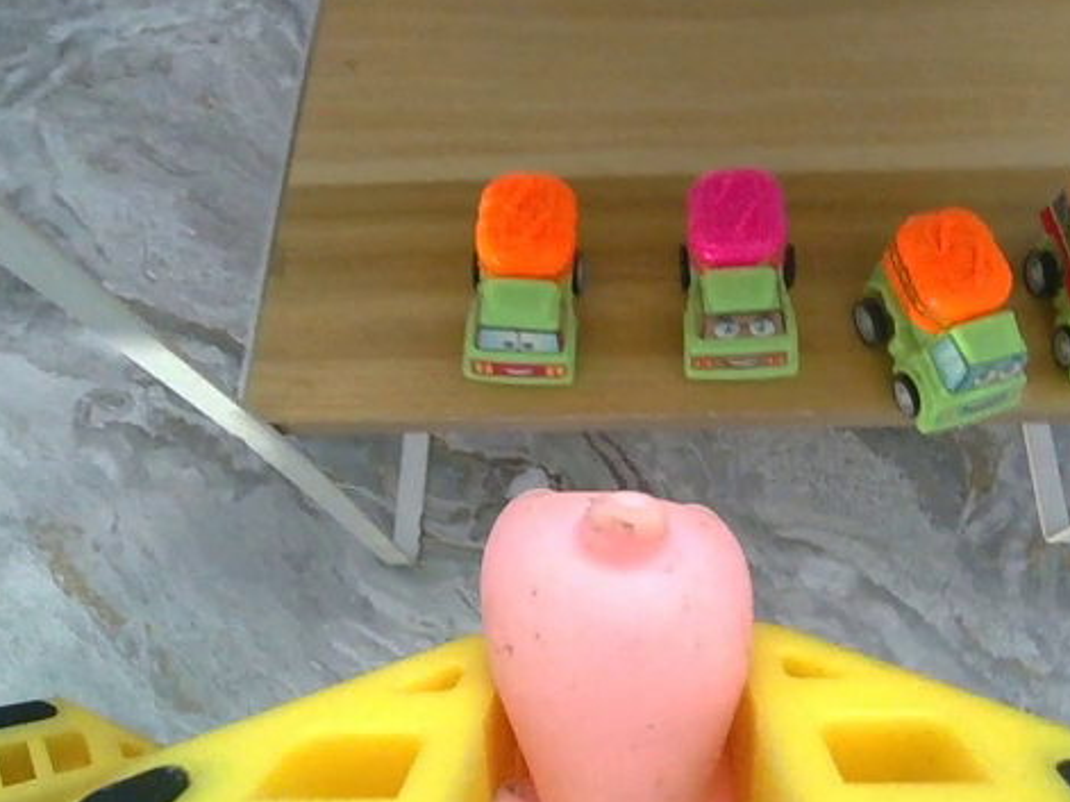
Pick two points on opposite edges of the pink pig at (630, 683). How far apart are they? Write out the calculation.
True size: about 2.3 cm
Endpoints: (494, 683), (746, 683)
Size in the image = 746 - 494 = 252 px
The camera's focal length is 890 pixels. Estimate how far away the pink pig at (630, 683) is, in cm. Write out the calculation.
Depth = focal length * true size / size in the image = 890 * 2.3 / 252 = 8.1 cm
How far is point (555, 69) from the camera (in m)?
0.293
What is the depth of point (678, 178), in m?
0.272
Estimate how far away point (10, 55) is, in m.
0.524
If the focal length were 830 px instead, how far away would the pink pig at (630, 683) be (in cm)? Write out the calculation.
Depth = focal length * true size / size in the image = 830 * 2.3 / 252 = 7.6 cm
